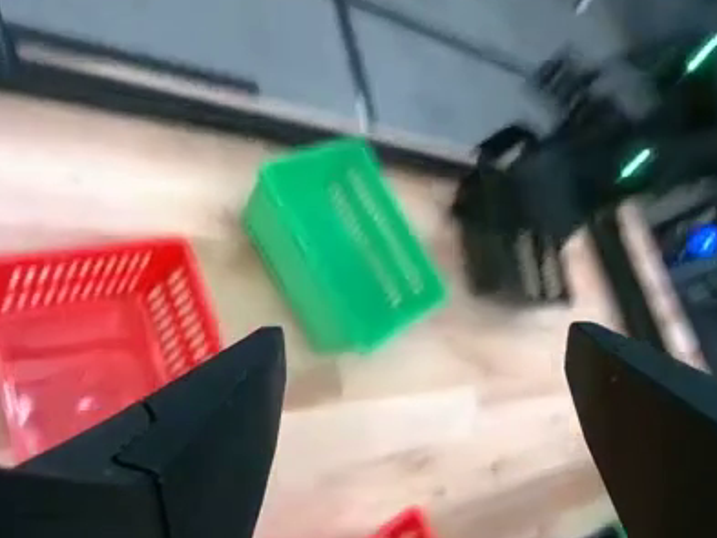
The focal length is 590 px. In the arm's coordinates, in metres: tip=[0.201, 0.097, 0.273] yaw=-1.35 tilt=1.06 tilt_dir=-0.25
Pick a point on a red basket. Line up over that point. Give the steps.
Red basket: at (95, 312)
Going straight down, the gripper lands at: (35, 509)
Offset right in the picture ≈ 0.003 m
Offset up in the picture ≈ 0.109 m
Picture right, in the arm's axes = (cos(yaw), sin(yaw)) = (cos(-1.35), sin(-1.35)) = (0.219, -0.976)
Picture up, in the arm's axes = (-sin(yaw), cos(yaw)) = (0.976, 0.219)
Move = offset right × picture right + offset up × picture up = 0.003 × (0.219, -0.976) + 0.109 × (0.976, 0.219) = (0.107, 0.021) m
New position = tip + move = (0.201, 0.097) + (0.107, 0.021) = (0.308, 0.118) m
Distance to move = √(0.107² + 0.021²) = 0.109 m
Lined up before moving (within 0.02 m)? 0.109 ≥ 0.02, so no
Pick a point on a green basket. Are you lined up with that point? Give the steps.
Green basket: at (354, 272)
Going straight down, the gripper lands at: (35, 509)
Offset right in the picture ≈ 0.198 m
Offset up in the picture ≈ 0.205 m
Picture right, in the arm's axes = (cos(yaw), sin(yaw)) = (cos(-1.35), sin(-1.35)) = (0.219, -0.976)
Picture up, in the arm's axes = (-sin(yaw), cos(yaw)) = (0.976, 0.219)
Move = offset right × picture right + offset up × picture up = 0.198 × (0.219, -0.976) + 0.205 × (0.976, 0.219) = (0.243, -0.148) m
New position = tip + move = (0.201, 0.097) + (0.243, -0.148) = (0.444, -0.051) m
Distance to move = √(0.243² + (-0.148)²) = 0.285 m
Lined up (within 0.02 m)? 0.285 ≥ 0.02, so no
